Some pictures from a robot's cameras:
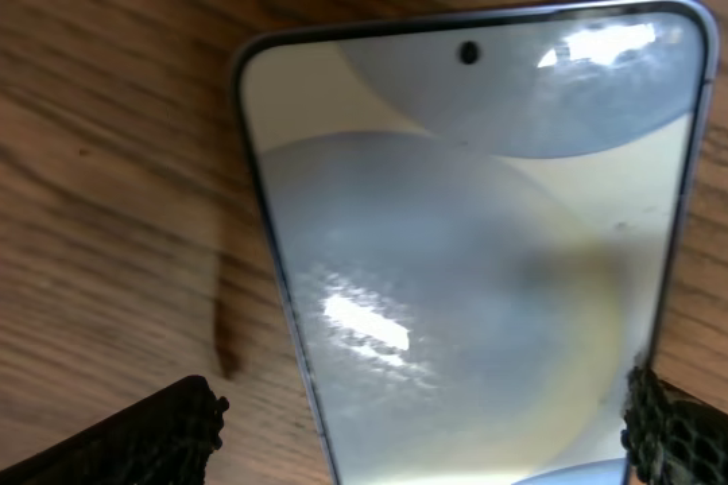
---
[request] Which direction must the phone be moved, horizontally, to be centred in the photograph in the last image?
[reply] Left
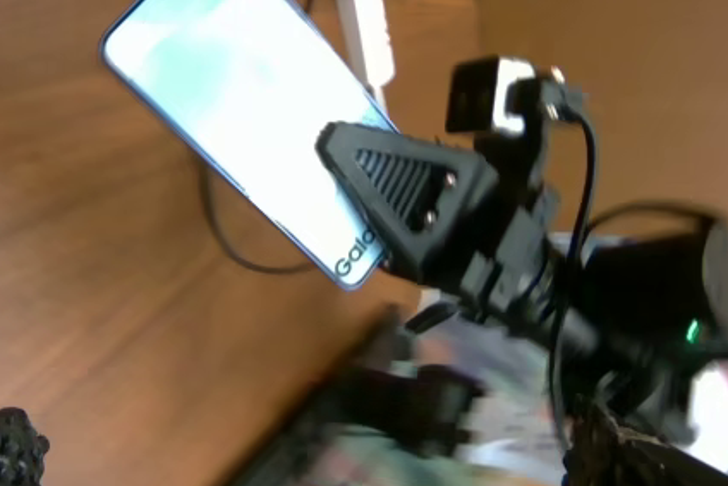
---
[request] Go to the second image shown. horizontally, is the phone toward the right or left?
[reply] Left
